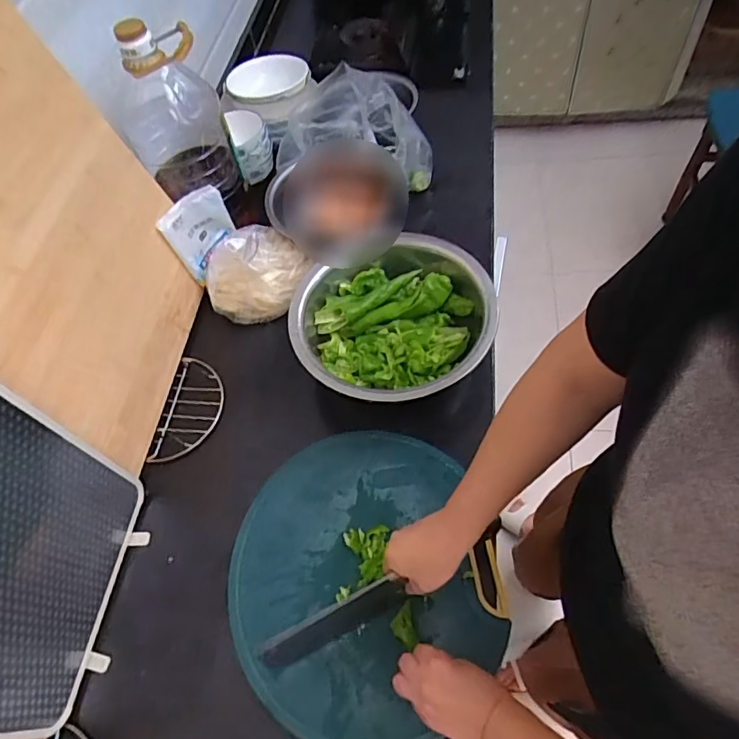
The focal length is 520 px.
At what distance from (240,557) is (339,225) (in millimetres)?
588

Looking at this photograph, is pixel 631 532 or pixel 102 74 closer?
pixel 631 532

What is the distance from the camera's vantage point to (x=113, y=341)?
0.70 metres

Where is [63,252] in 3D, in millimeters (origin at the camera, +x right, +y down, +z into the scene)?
(-378, -145, 638)

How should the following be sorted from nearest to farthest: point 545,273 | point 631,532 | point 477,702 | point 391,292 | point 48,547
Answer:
point 631,532, point 477,702, point 48,547, point 391,292, point 545,273

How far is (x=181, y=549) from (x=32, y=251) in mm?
408

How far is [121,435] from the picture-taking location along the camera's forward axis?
0.68 m

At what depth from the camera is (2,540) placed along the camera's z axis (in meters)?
0.49

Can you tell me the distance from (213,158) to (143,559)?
0.60 meters

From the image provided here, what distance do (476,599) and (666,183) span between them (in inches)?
66.72

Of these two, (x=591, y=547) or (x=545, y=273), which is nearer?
(x=591, y=547)

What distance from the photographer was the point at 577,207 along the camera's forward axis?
1.80 metres

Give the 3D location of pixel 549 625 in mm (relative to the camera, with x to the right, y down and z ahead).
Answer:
(408, 578, 1168)

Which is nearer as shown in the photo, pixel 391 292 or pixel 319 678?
pixel 319 678

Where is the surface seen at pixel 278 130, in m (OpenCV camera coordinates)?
(-0.180, -0.470, 1.016)

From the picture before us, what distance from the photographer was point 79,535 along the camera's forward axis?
598 mm

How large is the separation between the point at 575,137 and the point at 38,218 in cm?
193.9

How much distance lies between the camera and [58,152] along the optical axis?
634 mm

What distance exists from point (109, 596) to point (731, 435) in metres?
0.69

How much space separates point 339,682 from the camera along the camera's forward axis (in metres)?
0.56

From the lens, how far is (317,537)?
654 mm

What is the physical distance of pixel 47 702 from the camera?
554mm

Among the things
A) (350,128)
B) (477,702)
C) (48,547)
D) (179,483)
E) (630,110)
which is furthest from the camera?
(630,110)
